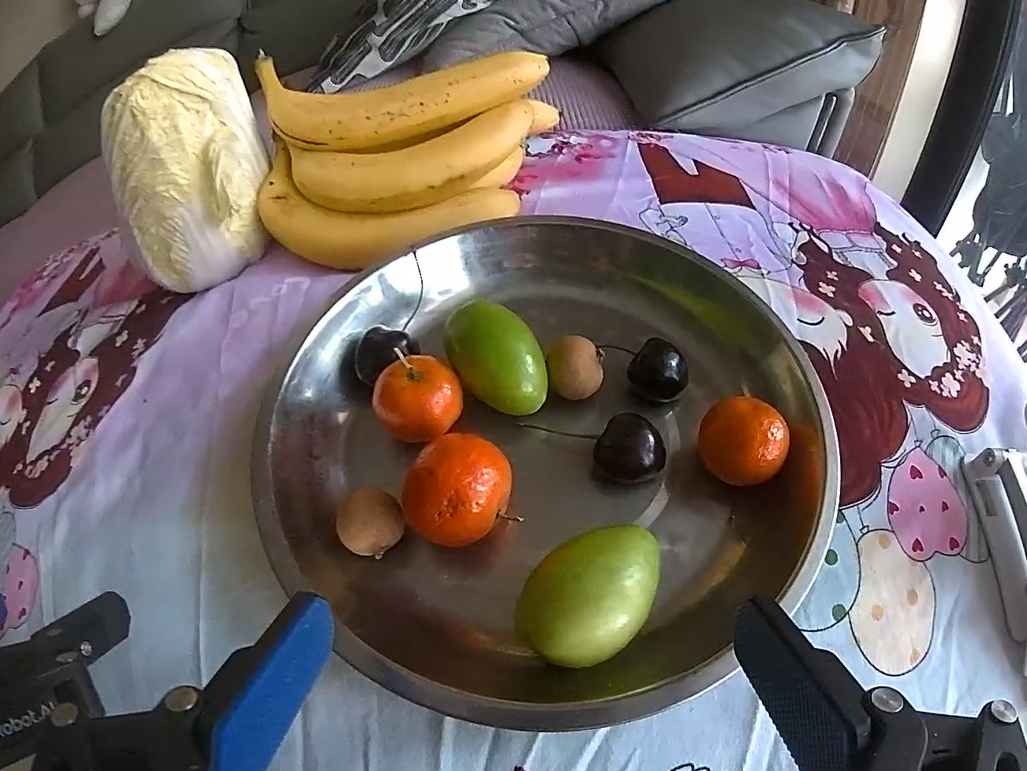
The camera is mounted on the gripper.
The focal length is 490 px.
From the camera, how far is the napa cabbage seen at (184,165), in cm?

18.0

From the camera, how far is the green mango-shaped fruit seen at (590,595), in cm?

14.0

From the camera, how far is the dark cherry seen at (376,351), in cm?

20.8

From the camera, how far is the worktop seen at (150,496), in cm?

19.2

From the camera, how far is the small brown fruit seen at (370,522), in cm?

16.8

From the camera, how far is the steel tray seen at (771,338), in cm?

19.9

